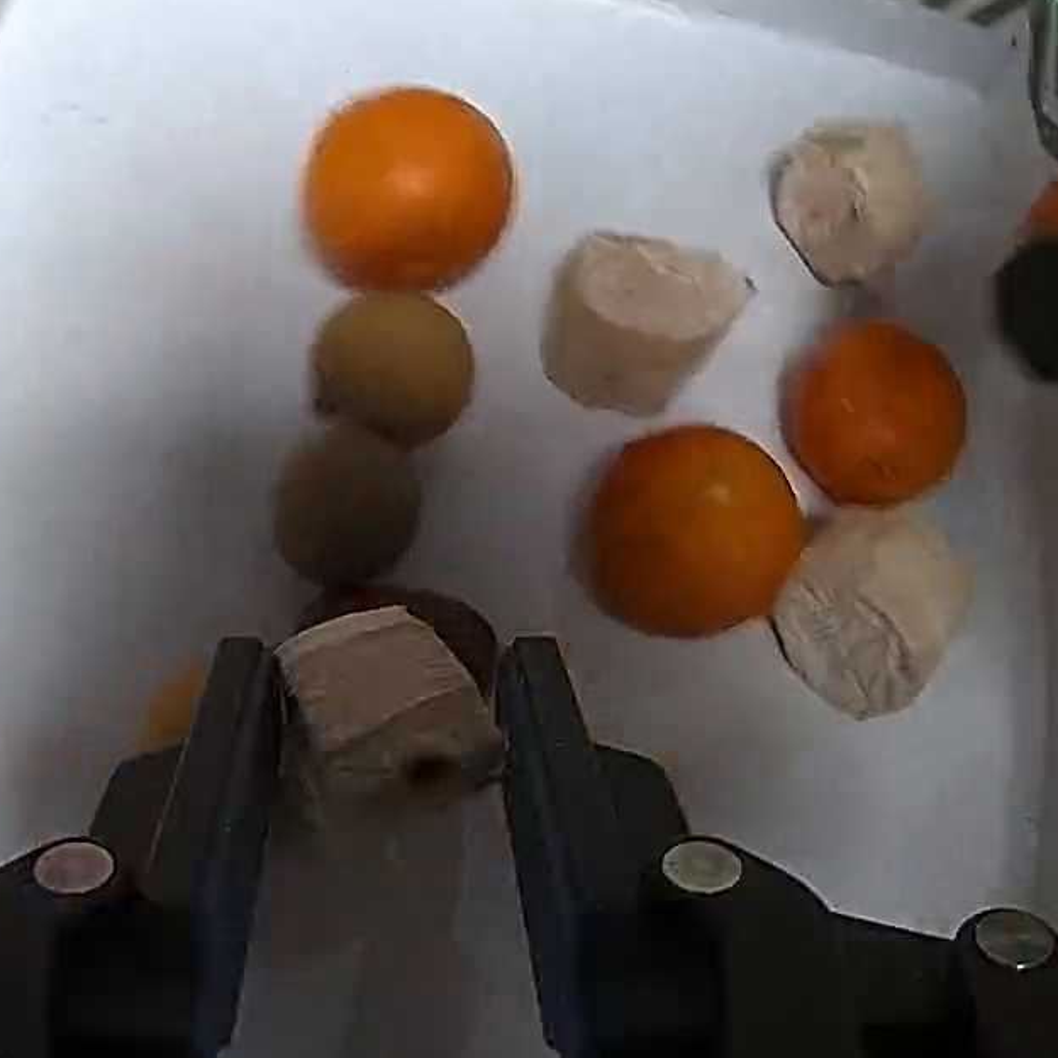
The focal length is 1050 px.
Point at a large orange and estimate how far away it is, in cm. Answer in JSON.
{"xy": [411, 185], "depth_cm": 15.6}
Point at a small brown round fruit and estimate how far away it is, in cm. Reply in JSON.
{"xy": [392, 361], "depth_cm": 15.5}
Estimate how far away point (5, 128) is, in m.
0.185
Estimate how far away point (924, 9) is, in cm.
19.6
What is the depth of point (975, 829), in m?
0.151
